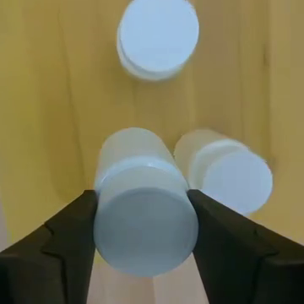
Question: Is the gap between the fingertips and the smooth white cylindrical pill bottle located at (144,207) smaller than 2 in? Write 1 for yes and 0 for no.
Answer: 1

